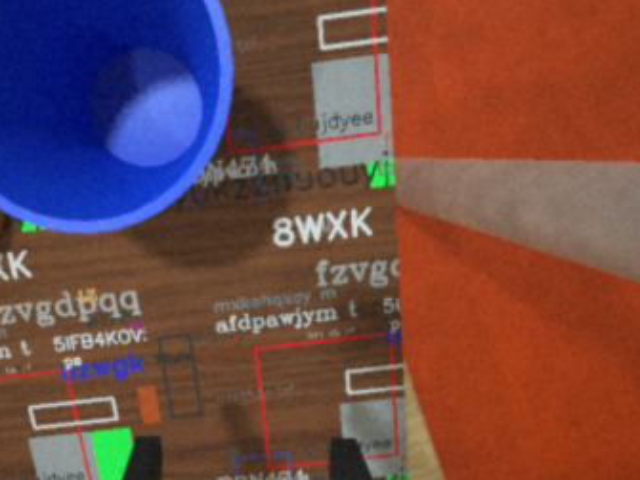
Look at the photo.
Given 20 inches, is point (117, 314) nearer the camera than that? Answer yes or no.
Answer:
Yes
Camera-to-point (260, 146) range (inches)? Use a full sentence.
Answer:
From the viewpoint of this photo, point (260, 146) is 9 inches away.
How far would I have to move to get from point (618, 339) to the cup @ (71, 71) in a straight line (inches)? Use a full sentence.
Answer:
The Euclidean distance from point (618, 339) to the cup @ (71, 71) measures 53 inches.
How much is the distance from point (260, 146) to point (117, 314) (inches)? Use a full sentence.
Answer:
Going straight from point (260, 146) to point (117, 314) covers 4 inches.
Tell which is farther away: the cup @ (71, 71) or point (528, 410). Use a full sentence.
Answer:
Given the cup @ (71, 71) and point (528, 410), the farther one from the lens is point (528, 410).
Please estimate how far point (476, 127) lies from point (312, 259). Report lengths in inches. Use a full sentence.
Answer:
The actual distance between point (476, 127) and point (312, 259) is close to 37 inches.
